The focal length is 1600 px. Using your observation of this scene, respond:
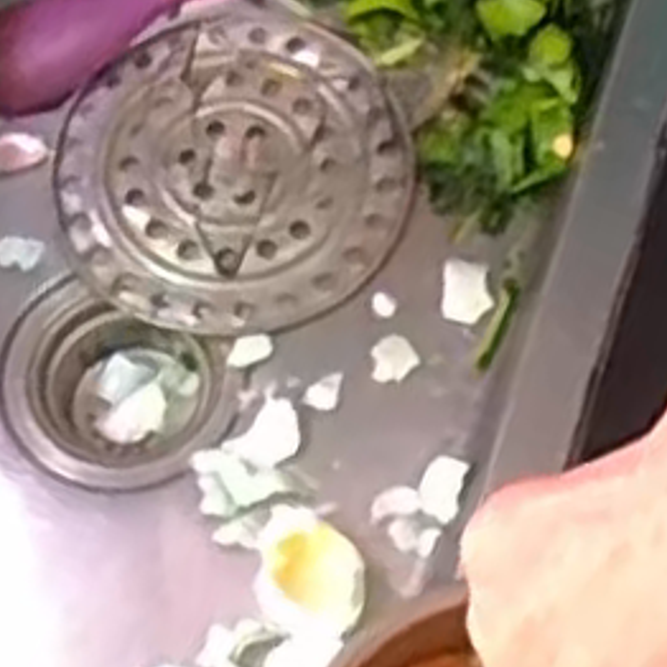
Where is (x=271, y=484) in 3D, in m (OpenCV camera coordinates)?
(-0.027, 0.066, 0.698)

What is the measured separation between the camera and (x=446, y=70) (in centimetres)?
78.2

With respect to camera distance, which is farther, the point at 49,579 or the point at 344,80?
the point at 344,80

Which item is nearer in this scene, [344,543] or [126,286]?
[344,543]

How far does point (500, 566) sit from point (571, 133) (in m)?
0.42

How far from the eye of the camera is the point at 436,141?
30.23 inches

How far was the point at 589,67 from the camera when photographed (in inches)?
30.15

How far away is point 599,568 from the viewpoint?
1.142 feet

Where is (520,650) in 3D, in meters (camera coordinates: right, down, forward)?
(0.042, 0.071, 0.362)

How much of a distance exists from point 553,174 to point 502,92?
47 millimetres

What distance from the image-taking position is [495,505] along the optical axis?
370mm

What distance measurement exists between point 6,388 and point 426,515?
0.20 metres

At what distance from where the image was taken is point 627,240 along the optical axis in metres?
0.54

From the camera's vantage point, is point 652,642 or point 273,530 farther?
point 273,530

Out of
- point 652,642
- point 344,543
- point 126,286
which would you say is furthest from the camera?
point 126,286

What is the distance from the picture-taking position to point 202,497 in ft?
2.30

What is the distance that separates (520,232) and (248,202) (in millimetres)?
128

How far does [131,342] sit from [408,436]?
0.15 meters

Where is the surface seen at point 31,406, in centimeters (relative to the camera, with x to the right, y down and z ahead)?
(-13.6, 3.3, 72.3)

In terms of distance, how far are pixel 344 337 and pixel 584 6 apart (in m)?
0.20

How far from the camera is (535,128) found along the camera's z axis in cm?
75.1

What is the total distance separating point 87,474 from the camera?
27.98 inches

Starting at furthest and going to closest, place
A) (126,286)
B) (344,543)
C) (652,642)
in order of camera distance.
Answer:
(126,286) → (344,543) → (652,642)
